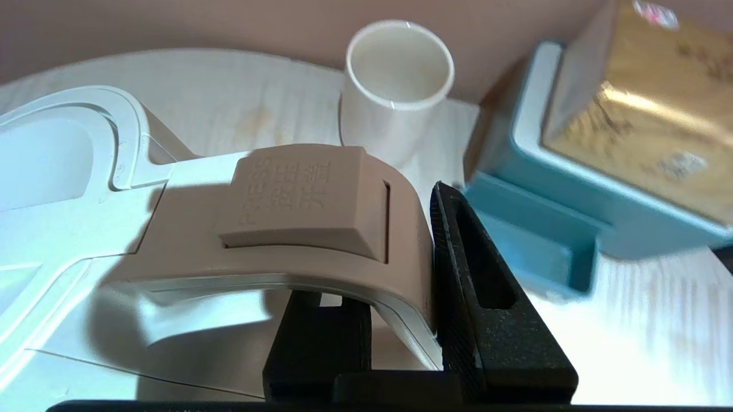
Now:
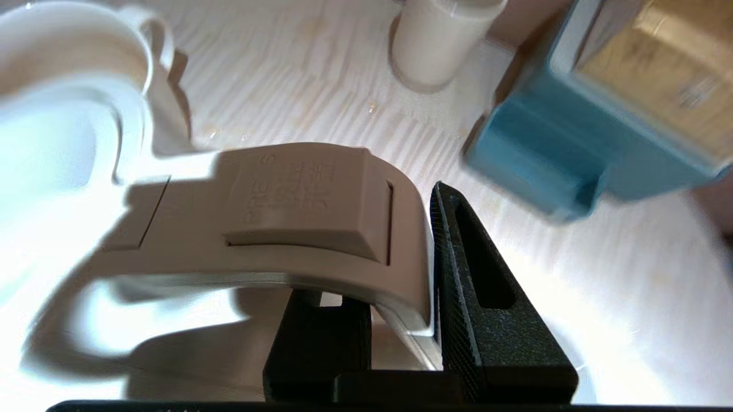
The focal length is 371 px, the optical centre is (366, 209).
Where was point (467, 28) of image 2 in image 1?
[410, 116]
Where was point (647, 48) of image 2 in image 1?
[622, 118]
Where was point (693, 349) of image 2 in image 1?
out of view
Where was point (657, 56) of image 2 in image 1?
[636, 126]
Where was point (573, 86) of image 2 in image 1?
[546, 158]
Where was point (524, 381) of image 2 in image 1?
on the gripper
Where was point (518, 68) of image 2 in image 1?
[486, 124]
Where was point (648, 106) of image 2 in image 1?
[636, 172]
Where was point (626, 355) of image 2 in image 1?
out of view
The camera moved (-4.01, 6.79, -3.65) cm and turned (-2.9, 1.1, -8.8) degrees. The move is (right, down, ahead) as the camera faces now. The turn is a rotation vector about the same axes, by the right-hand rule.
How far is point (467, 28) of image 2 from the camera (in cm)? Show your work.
Same point in image 1: (410, 116)
Lens distortion: small
Without the rotation = (410, 116) rotated by (2.9, -1.1, 8.8) degrees = (419, 104)
Shift in y = 104 - 28 = 76 px
Pixels from centre = 104 - 209 = -105 px
Depth = (focal length · move down - pixels from centre · move ahead) / shift = (371 · 6.79 - (-105) · (-3.65)) / 76 = (2519.09 - 383.25) / 76 = 2135.84 / 76 = 28.1 cm
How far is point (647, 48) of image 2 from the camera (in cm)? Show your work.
Same point in image 1: (622, 118)
Lens distortion: small
Without the rotation = (622, 118) rotated by (2.9, -1.1, 8.8) degrees = (627, 139)
Shift in y = 139 - 48 = 91 px
Pixels from centre = 139 - 209 = -70 px
Depth = (focal length · move down - pixels from centre · move ahead) / shift = (371 · 6.79 - (-70) · (-3.65)) / 91 = (2519.09 - 255.5) / 91 = 2263.59 / 91 = 24.9 cm
